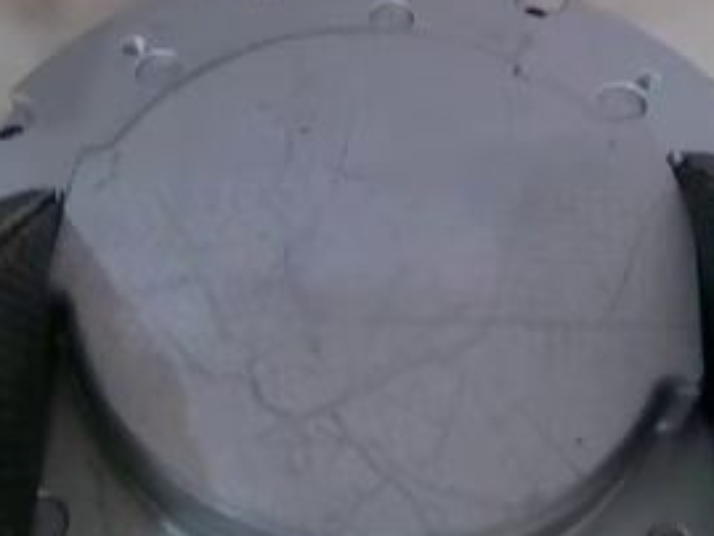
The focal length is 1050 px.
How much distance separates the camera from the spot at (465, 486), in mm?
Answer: 85
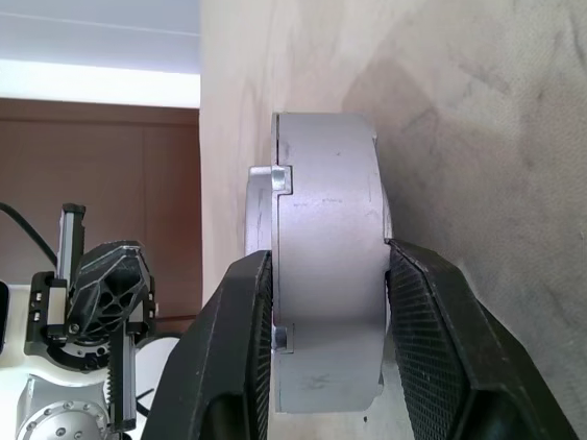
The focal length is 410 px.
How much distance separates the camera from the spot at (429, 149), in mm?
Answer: 114
